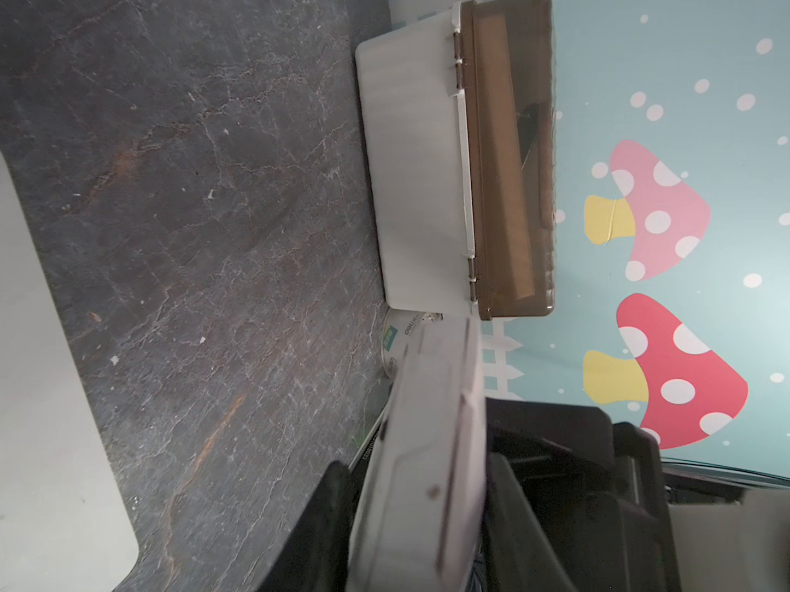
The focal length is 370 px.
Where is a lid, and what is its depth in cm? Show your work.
Location: (505, 28)
Edges: (469, 155), (552, 154)
Apparent span = sqrt((552 - 469)**2 + (155 - 154)**2) = 83 px
Actual span ~ 8.7 cm
Distance = focal length * actual span / apparent span = 370 * 8.7 / 83 = 38.8 cm
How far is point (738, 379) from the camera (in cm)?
54.8
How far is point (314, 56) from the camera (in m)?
0.368
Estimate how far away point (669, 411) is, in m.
0.605
